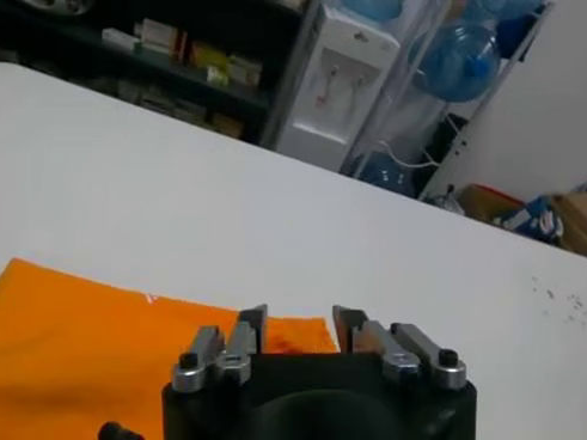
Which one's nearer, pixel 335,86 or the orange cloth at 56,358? the orange cloth at 56,358
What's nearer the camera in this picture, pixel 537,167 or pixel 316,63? pixel 316,63
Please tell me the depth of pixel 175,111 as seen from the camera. around 181 centimeters
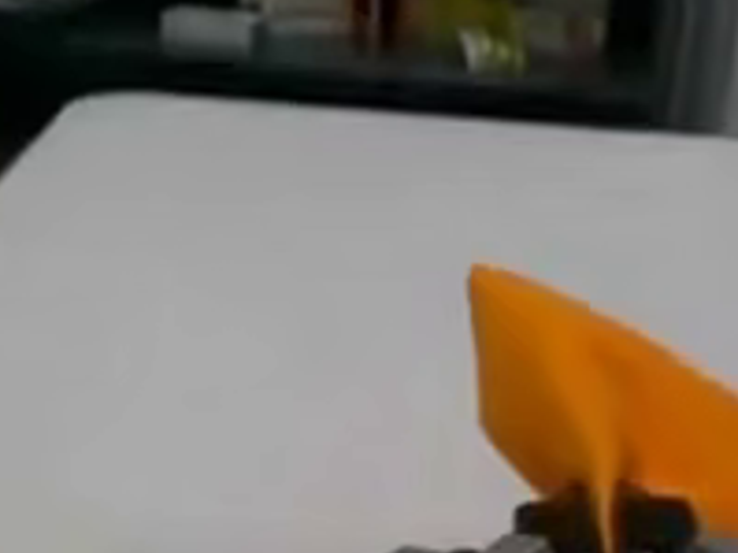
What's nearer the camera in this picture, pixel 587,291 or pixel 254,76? pixel 587,291
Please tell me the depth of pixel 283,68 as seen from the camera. around 172 centimeters
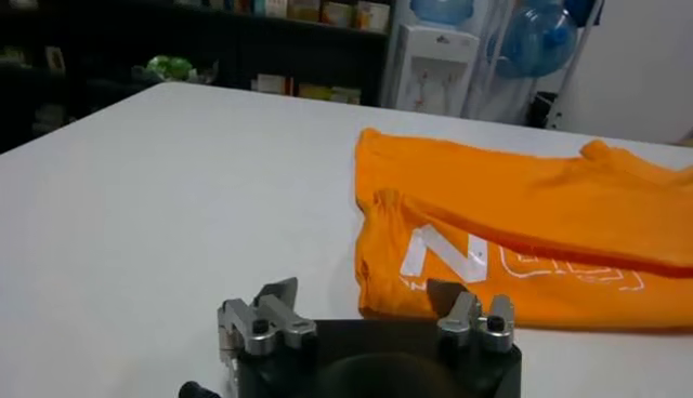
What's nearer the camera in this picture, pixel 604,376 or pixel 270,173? pixel 604,376
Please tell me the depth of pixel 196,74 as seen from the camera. around 162 centimeters
